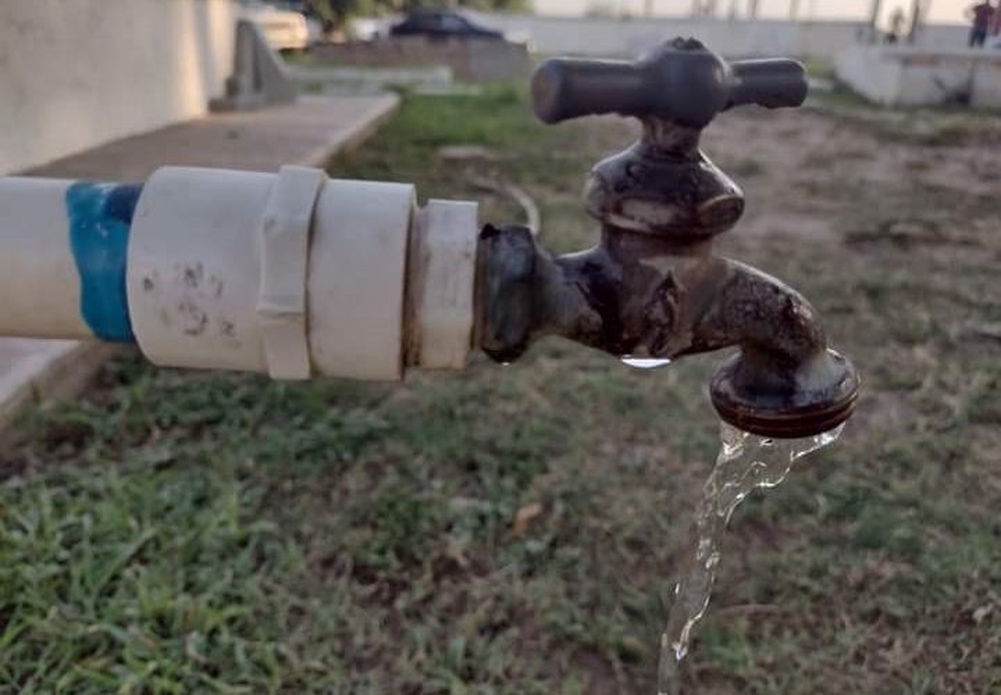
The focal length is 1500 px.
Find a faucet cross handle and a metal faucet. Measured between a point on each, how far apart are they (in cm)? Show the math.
Faucet cross handle: at (666, 85), depth ≈ 26.0 cm
Metal faucet: at (669, 248), depth ≈ 27.6 cm
Gap in the image plane ≈ 2.7 cm
Depth gap = 27.6 − 26.0 = 1.6 cm
Distance = √(gap in the image plane² + depth gap²) = √(2.7² + 1.6²) = 3.1 cm
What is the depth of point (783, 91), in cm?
27.7
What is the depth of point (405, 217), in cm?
25.9
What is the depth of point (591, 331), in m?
0.280
